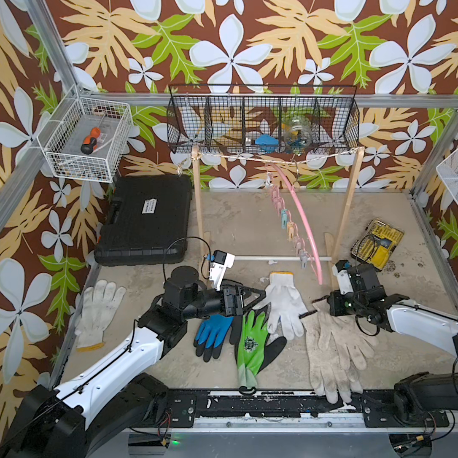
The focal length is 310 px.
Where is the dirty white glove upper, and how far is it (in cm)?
(347, 335), 86.3 cm
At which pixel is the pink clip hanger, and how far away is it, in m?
(316, 264), 0.723 m
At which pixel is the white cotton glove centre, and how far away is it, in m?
(284, 305), 0.922 m
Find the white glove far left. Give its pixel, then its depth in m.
(100, 301), 0.936 m
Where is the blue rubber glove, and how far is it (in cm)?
(208, 340), 83.5 cm
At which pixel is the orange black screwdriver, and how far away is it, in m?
(90, 144), 0.815 m
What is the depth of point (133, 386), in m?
0.644
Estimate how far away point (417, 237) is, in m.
1.113
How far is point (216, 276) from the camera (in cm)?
70.5
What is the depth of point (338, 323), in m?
0.881
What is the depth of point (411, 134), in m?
1.074
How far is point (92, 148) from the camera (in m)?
0.812
